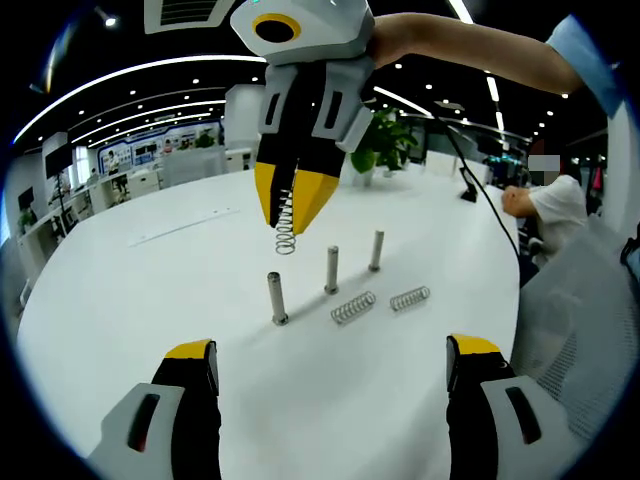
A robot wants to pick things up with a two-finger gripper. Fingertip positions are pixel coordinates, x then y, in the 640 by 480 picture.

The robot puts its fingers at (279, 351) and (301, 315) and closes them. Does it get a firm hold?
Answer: No

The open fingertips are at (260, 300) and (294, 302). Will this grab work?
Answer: Yes

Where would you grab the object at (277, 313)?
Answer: [[260, 303], [294, 298]]

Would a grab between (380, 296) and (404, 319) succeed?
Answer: No

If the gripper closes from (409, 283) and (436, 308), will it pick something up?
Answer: Yes

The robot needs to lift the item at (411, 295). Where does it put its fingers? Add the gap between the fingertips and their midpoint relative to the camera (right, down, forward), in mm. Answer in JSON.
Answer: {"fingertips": [[398, 289], [421, 311]], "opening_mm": 43, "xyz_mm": [97, 69, 236]}

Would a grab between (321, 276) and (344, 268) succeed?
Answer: Yes

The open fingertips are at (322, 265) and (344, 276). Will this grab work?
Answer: Yes

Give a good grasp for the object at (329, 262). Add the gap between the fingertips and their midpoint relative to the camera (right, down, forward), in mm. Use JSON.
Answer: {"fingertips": [[317, 274], [345, 268]], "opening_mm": 35, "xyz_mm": [4, 32, 240]}

